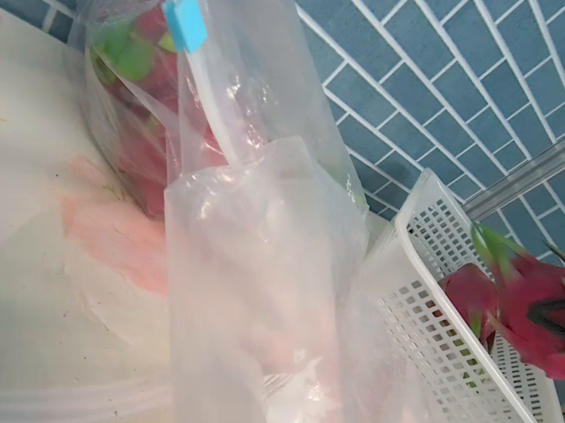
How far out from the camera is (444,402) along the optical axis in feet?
1.344

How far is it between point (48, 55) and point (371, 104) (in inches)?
15.08

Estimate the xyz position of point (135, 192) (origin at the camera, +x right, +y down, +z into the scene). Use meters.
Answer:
(-0.111, -0.011, 0.297)

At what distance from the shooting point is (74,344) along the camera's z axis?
20.4 centimetres

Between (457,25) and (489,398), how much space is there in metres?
0.383

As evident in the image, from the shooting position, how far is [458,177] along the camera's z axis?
2.483ft

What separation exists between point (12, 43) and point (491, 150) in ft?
2.254

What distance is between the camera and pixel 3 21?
0.310m

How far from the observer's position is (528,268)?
43.8cm

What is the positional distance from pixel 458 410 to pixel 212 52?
1.299 ft

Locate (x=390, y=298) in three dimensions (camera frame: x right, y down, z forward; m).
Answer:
(0.106, 0.084, 0.401)

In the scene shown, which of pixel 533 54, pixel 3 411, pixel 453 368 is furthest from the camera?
pixel 533 54

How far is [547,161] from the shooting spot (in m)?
0.770

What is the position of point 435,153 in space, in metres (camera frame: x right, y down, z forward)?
(0.240, -0.079, 0.685)

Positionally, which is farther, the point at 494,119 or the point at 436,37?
the point at 494,119

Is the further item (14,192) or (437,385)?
(437,385)

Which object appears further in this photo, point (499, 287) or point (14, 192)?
point (499, 287)

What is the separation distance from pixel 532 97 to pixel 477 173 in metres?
0.149

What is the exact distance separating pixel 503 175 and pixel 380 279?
516 millimetres

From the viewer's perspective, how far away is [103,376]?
205mm

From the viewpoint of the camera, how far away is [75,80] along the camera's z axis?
33.0 centimetres

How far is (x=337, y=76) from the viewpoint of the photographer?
512 millimetres

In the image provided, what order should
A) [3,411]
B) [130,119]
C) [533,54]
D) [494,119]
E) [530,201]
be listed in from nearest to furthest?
[3,411] < [130,119] < [533,54] < [494,119] < [530,201]
